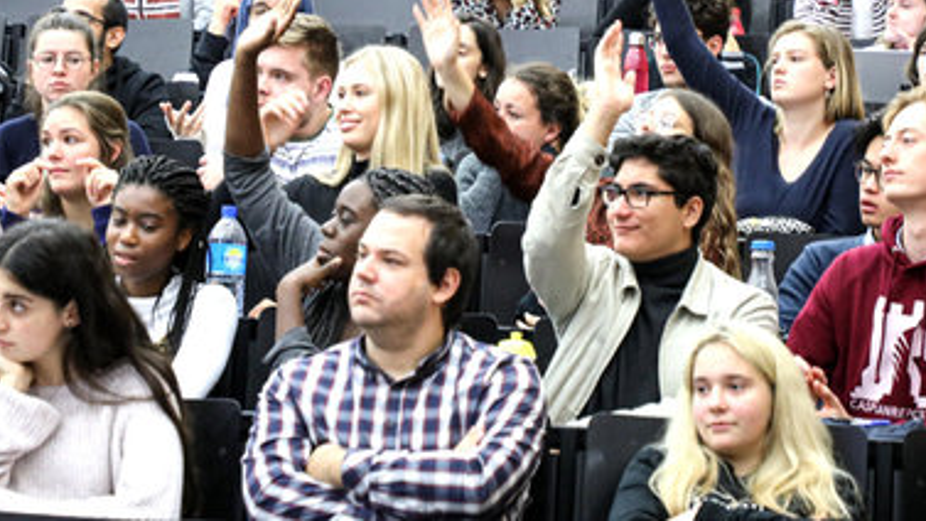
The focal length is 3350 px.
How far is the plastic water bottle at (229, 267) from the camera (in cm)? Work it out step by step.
Edges: (224, 204), (241, 316)
Physical size ≈ 25.0 cm
Size in the image = √((241 - 224)² + (316 - 204)²) = 113 px
Distance = focal length · physical size / size in the image = 3350 · 25.0 / 113 = 741.2 cm
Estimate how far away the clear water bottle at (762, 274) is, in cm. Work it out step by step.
Edges: (770, 240), (770, 298)
Physical size ≈ 12.5 cm
Size in the image = 298 - 240 = 58 px
Distance = focal length · physical size / size in the image = 3350 · 12.5 / 58 = 722.0 cm
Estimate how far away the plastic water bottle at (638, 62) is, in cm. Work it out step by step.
Edges: (634, 30), (637, 94)
Physical size ≈ 18.1 cm
Size in the image = √((637 - 634)² + (94 - 30)²) = 64 px
Distance = focal length · physical size / size in the image = 3350 · 18.1 / 64 = 947.4 cm
